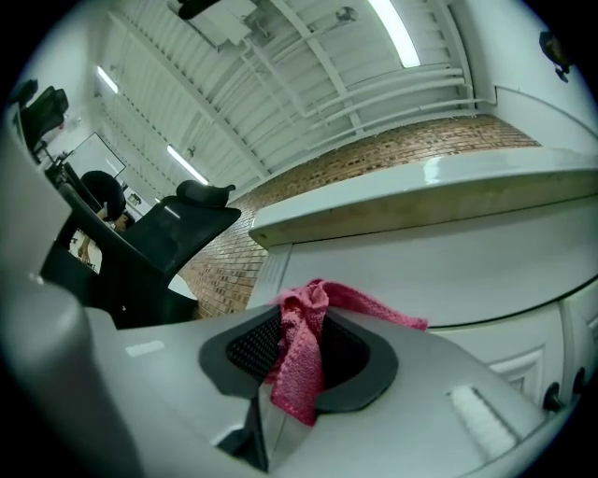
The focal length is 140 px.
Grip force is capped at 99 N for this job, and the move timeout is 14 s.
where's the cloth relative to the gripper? The cloth is held between the gripper's dark jaws.
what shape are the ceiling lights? long, thin strips
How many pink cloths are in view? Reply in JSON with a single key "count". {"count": 1}
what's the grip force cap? 99 N
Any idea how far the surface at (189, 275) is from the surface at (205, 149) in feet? 8.2 feet
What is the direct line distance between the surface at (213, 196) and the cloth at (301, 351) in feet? 2.5 feet
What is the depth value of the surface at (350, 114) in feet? 4.6 feet
